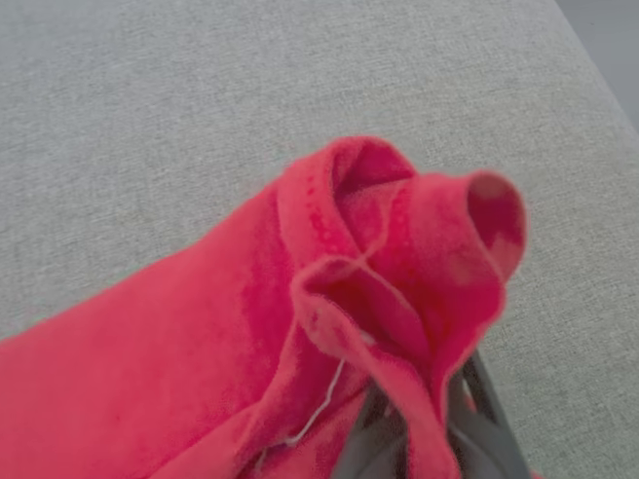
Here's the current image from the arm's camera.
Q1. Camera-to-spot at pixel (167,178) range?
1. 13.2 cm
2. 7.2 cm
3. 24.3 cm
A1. 3

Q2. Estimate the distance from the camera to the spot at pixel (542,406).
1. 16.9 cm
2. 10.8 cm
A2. 1

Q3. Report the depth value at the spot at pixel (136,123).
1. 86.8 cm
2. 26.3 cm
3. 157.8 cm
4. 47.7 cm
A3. 2

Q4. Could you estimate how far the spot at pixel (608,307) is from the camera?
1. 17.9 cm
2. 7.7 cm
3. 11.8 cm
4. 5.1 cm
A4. 1

